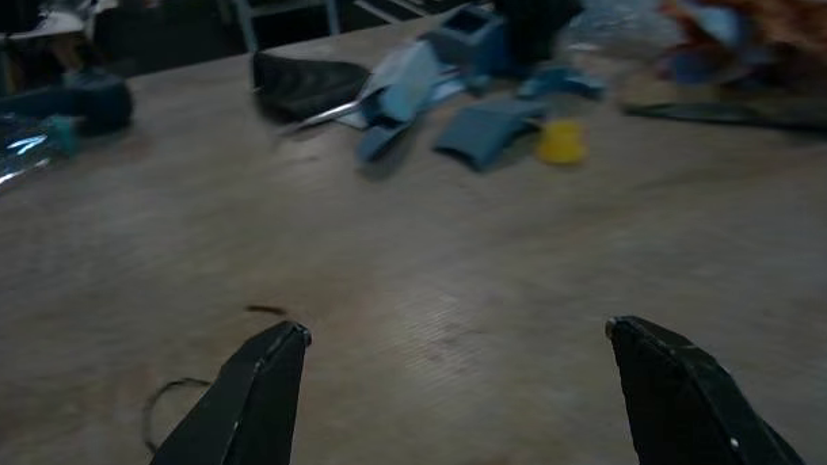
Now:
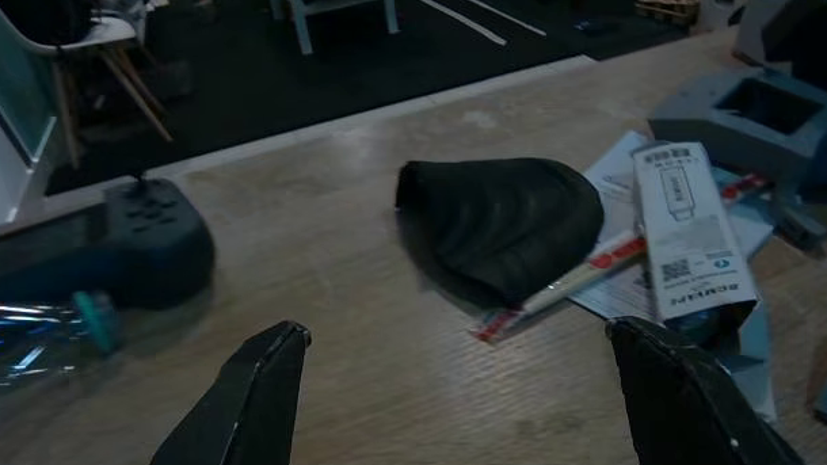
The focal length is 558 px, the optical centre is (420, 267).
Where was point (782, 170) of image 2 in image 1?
[469, 56]
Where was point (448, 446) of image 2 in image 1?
[247, 167]
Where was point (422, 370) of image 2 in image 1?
[244, 146]
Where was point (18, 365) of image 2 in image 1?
[8, 147]
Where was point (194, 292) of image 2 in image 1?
[119, 125]
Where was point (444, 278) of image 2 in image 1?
[270, 115]
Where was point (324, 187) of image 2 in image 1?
[210, 82]
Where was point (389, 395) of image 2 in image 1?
[223, 155]
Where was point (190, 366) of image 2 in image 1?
[114, 151]
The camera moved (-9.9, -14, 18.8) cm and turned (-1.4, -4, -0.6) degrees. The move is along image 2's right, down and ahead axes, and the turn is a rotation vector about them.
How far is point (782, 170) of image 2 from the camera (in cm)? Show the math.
Match in image 1: (469, 56)
Lens distortion: small
With the camera's turn undone = (469, 56) rotated by (1.4, 4, 0.6) degrees = (512, 39)
Disparity in x = 512 - 782 = -270 px
Pixels from centre = 512 - 420 = 92 px
Depth = (focal length * move right - pixels from centre * move ahead) / disparity = (558 * (-9.9) - 92 * 18.8) / (-270) = (-5524.2 - 1729.6) / (-270) = -7253.8 / (-270) = 26.9 cm
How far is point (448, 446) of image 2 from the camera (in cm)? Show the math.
Match in image 1: (247, 167)
Lens distortion: small
With the camera's turn undone = (247, 167) rotated by (1.4, 4, 0.6) degrees = (289, 153)
Disparity in y = 153 - 446 = -293 px
Pixels from centre = 153 - 267 = -114 px
Depth = (focal length * move down - pixels from centre * move ahead) / disparity = (558 * (-14) - (-114) * 18.8) / (-293) = (-7812 - (-2143.2)) / (-293) = -5668.8 / (-293) = 19.3 cm
